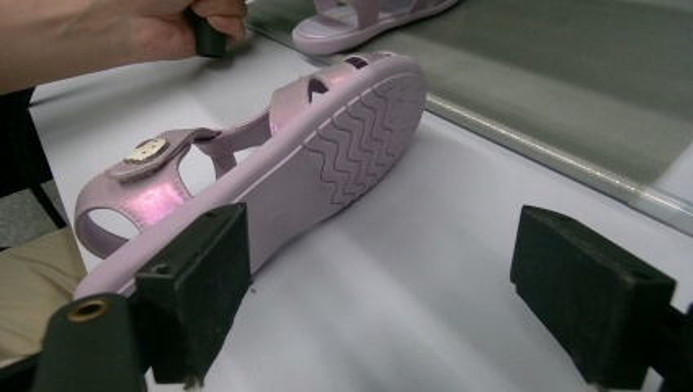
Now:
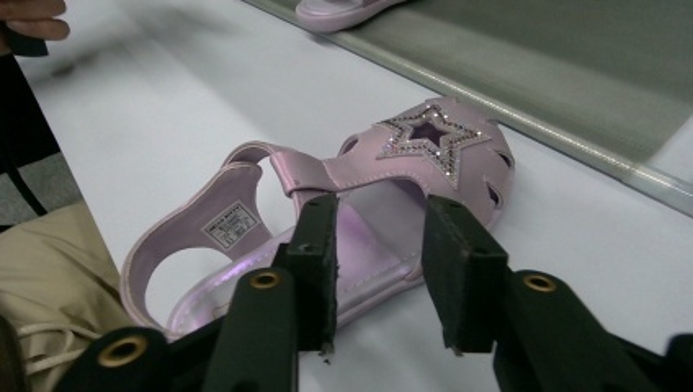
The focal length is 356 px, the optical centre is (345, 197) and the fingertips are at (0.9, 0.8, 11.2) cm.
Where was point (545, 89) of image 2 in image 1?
[544, 109]
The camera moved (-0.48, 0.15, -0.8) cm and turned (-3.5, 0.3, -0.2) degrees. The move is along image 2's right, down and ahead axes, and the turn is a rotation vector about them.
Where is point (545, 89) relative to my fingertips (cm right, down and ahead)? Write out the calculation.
In image 1: (544, 109)
Lens distortion: small
Corrected for the turn = (544, 109) rotated by (3.5, -0.3, 0.2) degrees = (545, 87)
Disparity in y = 87 − 89 = -2 px, too small to triangulate
Depth by eye ≈ 21.4 cm
Right of the camera = (x − centre x) × depth / focal length = (545 − 345) × 21.4 / 356 = 12.0 cm
Down from the camera = (y − centre y) × depth / focal length = (89 − 197) × 21.4 / 356 = -6.5 cm
Offset = (right, down, depth) − fingertips = (12.0, -6.5, 21.4) − (0.9, 0.8, 11.2) = (11.1, -7.3, 10.2) cm
Is that point where the fingertips would close? no
